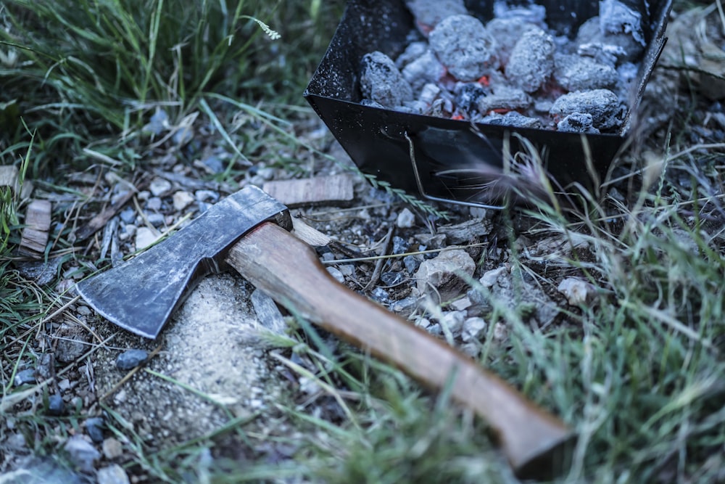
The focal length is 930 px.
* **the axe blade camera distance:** 70.9 centimetres.
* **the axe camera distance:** 65.3 centimetres.
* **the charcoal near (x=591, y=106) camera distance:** 74.5 centimetres.
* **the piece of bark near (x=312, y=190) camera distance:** 82.6 centimetres.
